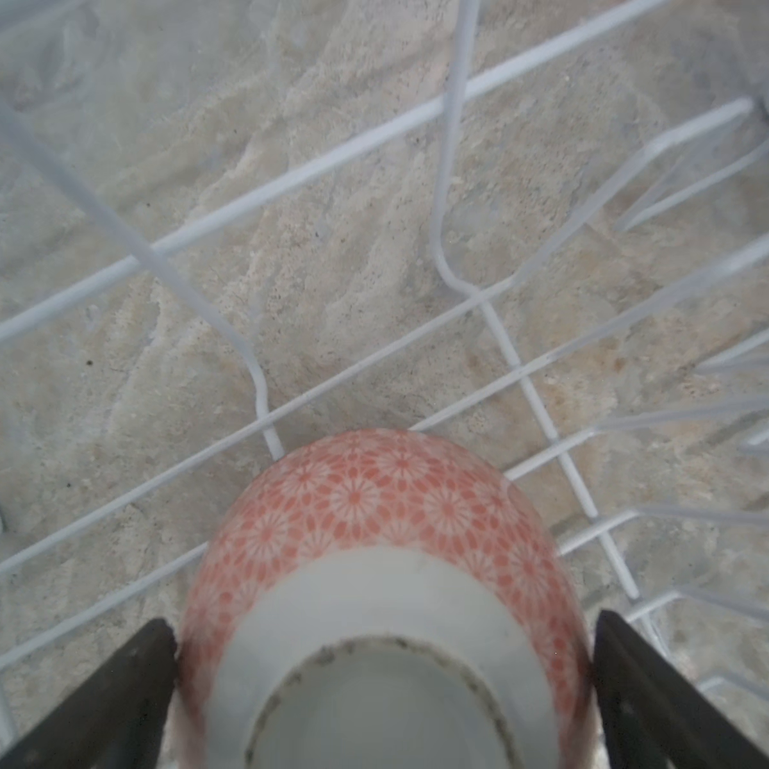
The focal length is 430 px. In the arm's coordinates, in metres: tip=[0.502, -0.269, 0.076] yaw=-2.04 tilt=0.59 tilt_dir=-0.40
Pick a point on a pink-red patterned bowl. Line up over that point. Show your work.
Pink-red patterned bowl: pixel (384, 636)
Where the gripper would land: (369, 644)
Offset right in the picture: about 0.004 m
Offset up in the picture: about 0.012 m
Picture right, in the arm's axes = (cos(yaw), sin(yaw)) = (cos(-2.04), sin(-2.04)) = (-0.452, -0.892)
Picture up, in the arm's axes = (-sin(yaw), cos(yaw)) = (0.892, -0.452)
Move = offset right * picture right + offset up * picture up = 0.004 * (-0.452, -0.892) + 0.012 * (0.892, -0.452) = (0.009, -0.009) m
New position = tip + move = (0.502, -0.269) + (0.009, -0.009) = (0.511, -0.278) m
Distance to move = sqrt(0.009^2 + (-0.009)^2) = 0.013 m
Already lined up (within 0.02 m)? 0.013 < 0.02, so yes
